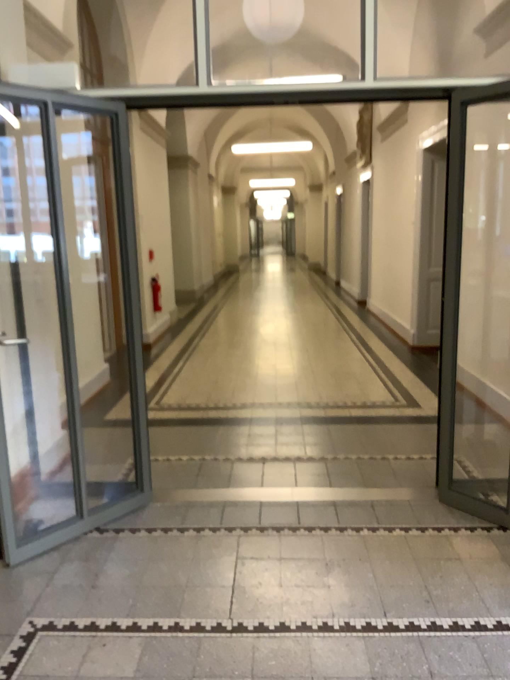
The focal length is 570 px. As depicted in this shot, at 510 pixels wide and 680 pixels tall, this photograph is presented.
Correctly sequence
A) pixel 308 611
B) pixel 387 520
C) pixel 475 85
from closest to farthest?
pixel 308 611
pixel 475 85
pixel 387 520

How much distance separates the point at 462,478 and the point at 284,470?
1068 millimetres

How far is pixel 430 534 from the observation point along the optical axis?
9.20 feet

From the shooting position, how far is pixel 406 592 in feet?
7.72

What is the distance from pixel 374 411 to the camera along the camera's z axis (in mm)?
4637

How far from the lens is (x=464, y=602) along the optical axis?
7.48 feet

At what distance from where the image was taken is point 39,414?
3.47 m

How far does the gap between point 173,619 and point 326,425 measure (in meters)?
2.39

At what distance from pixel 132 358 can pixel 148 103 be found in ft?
4.29

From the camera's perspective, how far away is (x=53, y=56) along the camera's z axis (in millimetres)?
4289

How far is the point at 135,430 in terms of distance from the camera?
3.06 metres

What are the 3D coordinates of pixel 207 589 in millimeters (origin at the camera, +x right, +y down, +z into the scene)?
(-197, 1082, 2398)

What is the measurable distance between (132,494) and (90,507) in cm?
26

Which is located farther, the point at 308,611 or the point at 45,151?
the point at 45,151

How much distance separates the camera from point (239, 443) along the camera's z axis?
13.4ft

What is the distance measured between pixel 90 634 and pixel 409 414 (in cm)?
306

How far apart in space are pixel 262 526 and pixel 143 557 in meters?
0.62

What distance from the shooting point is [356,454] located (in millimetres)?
3832

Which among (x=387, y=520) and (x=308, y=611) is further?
(x=387, y=520)

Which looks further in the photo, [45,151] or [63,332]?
[63,332]

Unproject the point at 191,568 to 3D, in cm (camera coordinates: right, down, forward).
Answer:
(-28, 106, 256)

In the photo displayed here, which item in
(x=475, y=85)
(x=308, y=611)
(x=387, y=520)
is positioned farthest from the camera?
(x=387, y=520)

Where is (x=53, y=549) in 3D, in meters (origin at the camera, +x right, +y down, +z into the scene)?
(-0.97, 1.05, 2.74)
